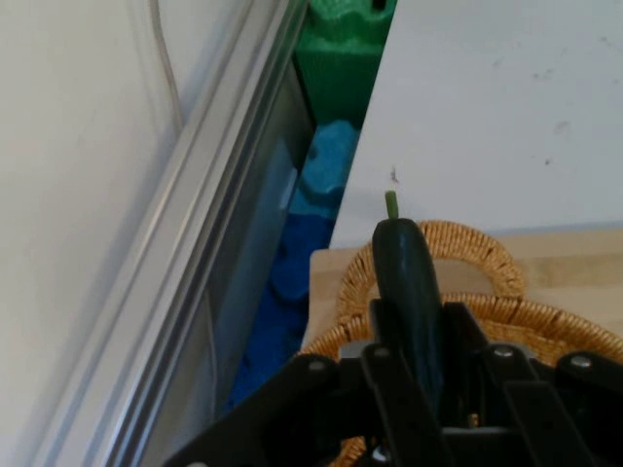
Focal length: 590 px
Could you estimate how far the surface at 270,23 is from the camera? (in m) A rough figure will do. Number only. 0.65
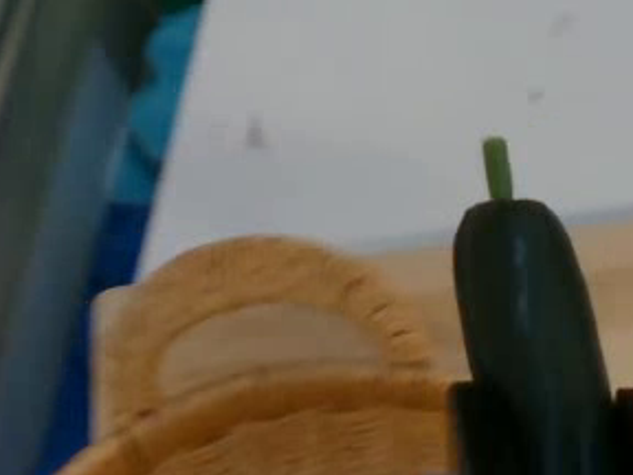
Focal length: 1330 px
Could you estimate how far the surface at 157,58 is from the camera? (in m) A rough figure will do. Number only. 0.90
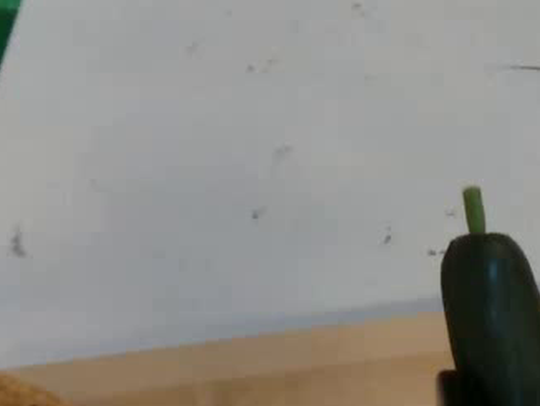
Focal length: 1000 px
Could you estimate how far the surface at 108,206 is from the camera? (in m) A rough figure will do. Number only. 0.53
